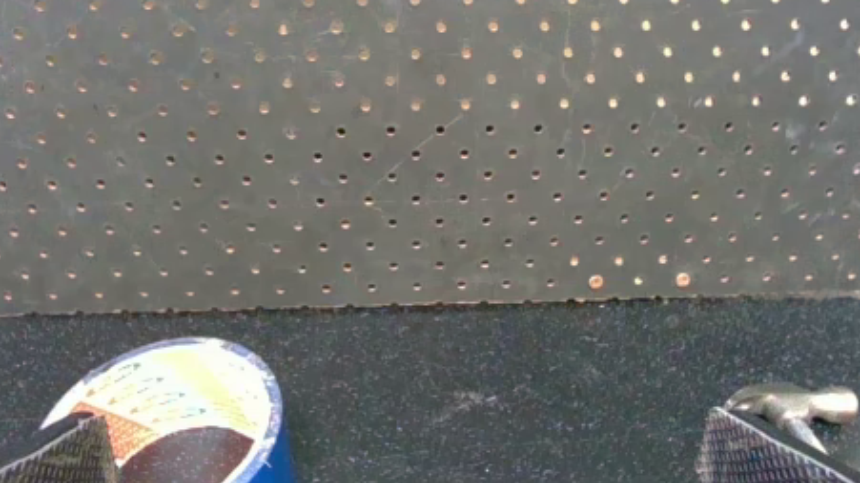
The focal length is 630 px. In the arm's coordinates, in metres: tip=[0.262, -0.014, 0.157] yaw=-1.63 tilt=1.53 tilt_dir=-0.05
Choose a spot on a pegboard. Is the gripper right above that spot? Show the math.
Pegboard: pixel (412, 90)
Where the gripper would land: below the picture
Gap right in the picture ≈ -0.004 m
Gap up in the picture ≈ 0.239 m
Picture right, in the arm's axes = (cos(yaw), sin(yaw)) = (cos(-1.63), sin(-1.63)) = (-0.059, -0.998)
Picture up, in the arm's axes = (-sin(yaw), cos(yaw)) = (0.998, -0.059)
Move = gap right × picture right + gap up × picture up = -0.004 × (-0.059, -0.998) + 0.239 × (0.998, -0.059) = (0.239, -0.010) m
Target = tip + move = (0.262, -0.014) + (0.239, -0.010) = (0.501, -0.024) m
Distance to move = √(0.239² + (-0.010)²) = 0.239 m
Lined up (within 0.02 m)? 0.239 ≥ 0.02, so no
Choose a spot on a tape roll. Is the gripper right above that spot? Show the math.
Tape roll: pixel (174, 441)
Where the gripper would land: below the picture
Gap right in the picture ≈ -0.110 m
Gap up in the picture ≈ 0.123 m
Picture right, in the arm's axes = (cos(yaw), sin(yaw)) = (cos(-1.63), sin(-1.63)) = (-0.059, -0.998)
Picture up, in the arm's axes = (-sin(yaw), cos(yaw)) = (0.998, -0.059)
Move = gap right × picture right + gap up × picture up = -0.110 × (-0.059, -0.998) + 0.123 × (0.998, -0.059) = (0.129, 0.103) m
Target = tip + move = (0.262, -0.014) + (0.129, 0.103) = (0.391, 0.089) m
Distance to move = √(0.129² + 0.103²) = 0.165 m
Lined up (within 0.02 m)? 0.165 ≥ 0.02, so no
